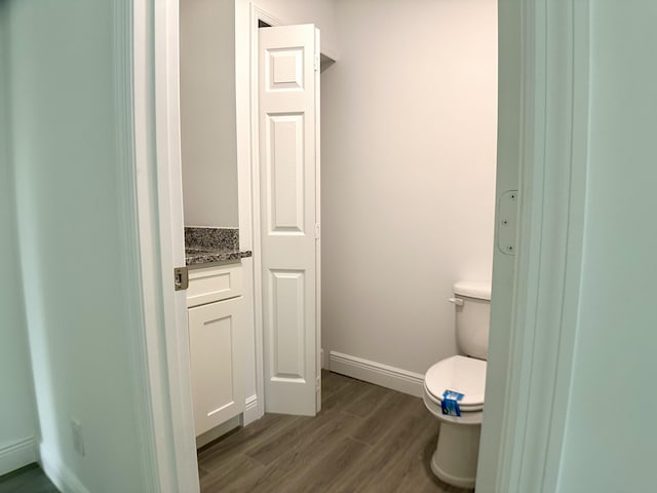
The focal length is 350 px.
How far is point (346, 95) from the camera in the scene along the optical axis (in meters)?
2.31

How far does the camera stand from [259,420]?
1.94 metres

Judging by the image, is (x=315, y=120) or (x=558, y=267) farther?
(x=315, y=120)

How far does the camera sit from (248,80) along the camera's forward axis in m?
1.81

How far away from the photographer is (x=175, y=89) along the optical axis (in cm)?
91

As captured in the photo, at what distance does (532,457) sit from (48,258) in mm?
1575

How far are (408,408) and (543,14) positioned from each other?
2.05 metres

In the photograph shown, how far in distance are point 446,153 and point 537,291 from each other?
171 centimetres

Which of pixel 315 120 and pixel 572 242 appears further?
pixel 315 120

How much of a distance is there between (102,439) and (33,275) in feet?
2.45

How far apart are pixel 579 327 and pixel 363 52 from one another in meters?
2.24

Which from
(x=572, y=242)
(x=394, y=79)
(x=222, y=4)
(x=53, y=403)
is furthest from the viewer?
(x=394, y=79)

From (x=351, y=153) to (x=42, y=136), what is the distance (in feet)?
5.32

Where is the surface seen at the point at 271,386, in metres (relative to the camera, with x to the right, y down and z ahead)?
(-0.33, 0.81, 2.00)

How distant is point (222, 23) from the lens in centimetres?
175

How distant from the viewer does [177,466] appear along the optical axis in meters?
0.96

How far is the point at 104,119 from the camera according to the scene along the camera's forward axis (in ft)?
3.13

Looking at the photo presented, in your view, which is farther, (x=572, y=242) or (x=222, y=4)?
(x=222, y=4)

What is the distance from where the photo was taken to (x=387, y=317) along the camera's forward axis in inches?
89.5

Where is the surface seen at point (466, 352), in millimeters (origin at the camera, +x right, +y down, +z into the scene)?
(736, 566, 1844)

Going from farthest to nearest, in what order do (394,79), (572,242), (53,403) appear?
(394,79), (53,403), (572,242)

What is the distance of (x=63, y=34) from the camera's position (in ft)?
3.61

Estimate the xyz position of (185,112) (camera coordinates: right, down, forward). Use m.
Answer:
(-0.82, -0.77, 1.98)
